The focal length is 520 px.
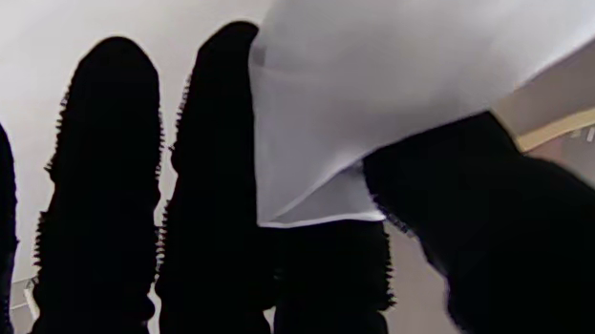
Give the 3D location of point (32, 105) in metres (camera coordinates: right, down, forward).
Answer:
(-0.296, -0.069, 0.542)

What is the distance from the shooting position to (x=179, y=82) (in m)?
0.623

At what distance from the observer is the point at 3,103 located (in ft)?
1.720

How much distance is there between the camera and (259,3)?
63.0 centimetres

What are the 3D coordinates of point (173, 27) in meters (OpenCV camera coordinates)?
(-0.145, -0.163, 0.590)

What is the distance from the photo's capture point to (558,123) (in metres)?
0.943

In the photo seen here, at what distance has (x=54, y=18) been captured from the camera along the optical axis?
517mm

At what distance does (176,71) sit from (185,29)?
0.051m

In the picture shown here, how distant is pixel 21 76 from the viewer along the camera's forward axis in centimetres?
52.3

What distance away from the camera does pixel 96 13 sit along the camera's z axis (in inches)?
21.22

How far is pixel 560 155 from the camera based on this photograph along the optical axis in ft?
3.243

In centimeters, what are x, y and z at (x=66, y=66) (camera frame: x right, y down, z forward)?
(-25.7, -11.3, 54.4)

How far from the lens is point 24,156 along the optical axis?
1.842ft
